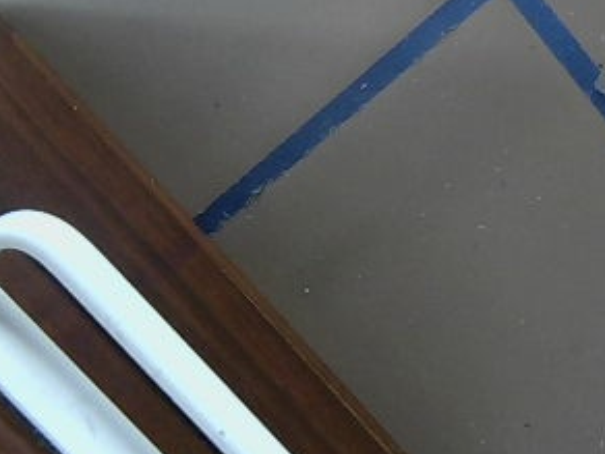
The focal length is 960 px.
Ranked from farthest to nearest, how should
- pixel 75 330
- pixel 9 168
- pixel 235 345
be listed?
pixel 235 345 > pixel 9 168 > pixel 75 330

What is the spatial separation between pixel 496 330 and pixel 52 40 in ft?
0.699

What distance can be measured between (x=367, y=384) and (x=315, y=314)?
0.037 metres

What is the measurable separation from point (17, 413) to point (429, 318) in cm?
19.6

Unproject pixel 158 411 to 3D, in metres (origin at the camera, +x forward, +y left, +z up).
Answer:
(0.290, 0.042, -0.055)

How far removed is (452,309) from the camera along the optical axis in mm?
391

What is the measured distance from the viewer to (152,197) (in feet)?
1.276

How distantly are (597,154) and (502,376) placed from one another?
10.0cm

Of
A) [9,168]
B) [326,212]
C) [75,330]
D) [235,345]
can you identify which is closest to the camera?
[75,330]

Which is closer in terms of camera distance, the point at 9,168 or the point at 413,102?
the point at 9,168

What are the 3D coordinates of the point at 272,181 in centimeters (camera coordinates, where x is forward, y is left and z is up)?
(39.6, 1.2, 1.8)

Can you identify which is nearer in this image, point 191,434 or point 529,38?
point 191,434

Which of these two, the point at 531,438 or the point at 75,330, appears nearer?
the point at 75,330

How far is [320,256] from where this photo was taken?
0.398 meters

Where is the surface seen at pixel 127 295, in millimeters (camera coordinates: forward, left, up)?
(244, 43, -17)

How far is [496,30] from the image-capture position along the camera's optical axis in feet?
1.196

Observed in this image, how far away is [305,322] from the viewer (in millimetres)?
406

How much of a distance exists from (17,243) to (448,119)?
0.190m

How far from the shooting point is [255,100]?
15.37 inches

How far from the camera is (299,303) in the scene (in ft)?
1.327

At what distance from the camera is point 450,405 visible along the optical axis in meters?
0.400

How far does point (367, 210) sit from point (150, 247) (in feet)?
0.289

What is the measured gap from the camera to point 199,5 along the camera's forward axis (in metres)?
0.387
